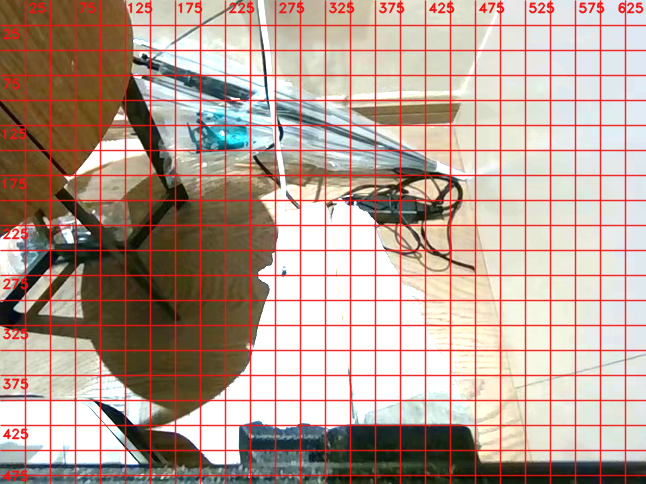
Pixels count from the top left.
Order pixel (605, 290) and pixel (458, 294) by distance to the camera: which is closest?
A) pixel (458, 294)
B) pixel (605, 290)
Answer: B)
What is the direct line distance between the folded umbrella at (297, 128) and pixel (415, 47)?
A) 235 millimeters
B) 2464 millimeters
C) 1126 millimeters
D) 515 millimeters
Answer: A)
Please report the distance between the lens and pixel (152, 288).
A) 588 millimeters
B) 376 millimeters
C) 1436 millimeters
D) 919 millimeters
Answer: A)
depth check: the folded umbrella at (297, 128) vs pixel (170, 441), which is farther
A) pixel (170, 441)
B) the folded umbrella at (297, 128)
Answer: B)
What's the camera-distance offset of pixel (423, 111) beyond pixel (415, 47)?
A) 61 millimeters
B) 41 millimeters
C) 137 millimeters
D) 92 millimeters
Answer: C)
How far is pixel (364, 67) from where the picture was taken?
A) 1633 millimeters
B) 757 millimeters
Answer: B)
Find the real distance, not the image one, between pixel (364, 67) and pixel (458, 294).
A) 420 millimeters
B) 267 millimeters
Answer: A)
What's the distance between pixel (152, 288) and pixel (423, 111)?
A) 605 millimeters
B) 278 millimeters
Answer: A)
